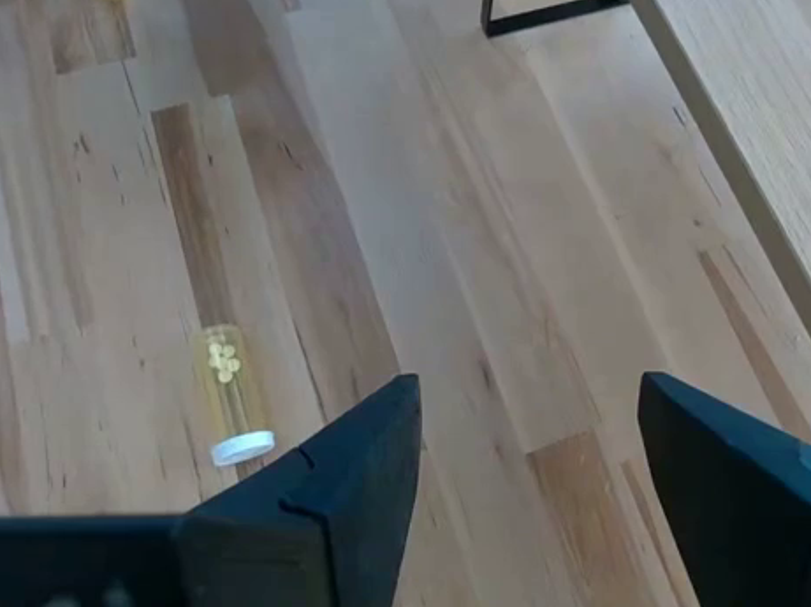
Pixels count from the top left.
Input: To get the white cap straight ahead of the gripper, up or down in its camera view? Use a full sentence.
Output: Judging by the wrist camera, the tool tip reaches alignment with the white cap by moving down.
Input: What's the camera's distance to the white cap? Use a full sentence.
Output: The camera sees the white cap at a depth of 25.8 centimetres.
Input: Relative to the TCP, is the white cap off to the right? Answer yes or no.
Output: no
